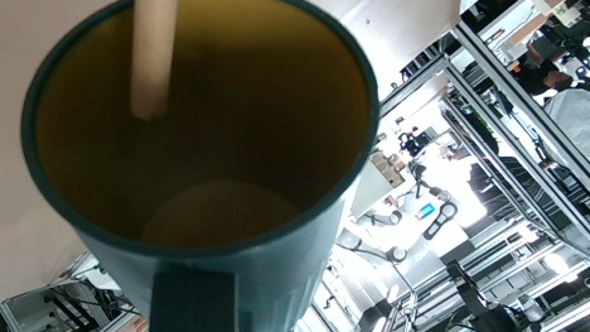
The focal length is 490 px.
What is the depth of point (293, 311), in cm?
13.7
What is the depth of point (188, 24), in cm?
13.7
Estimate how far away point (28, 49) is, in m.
0.464
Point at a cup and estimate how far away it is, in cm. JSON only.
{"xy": [233, 186], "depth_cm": 18.4}
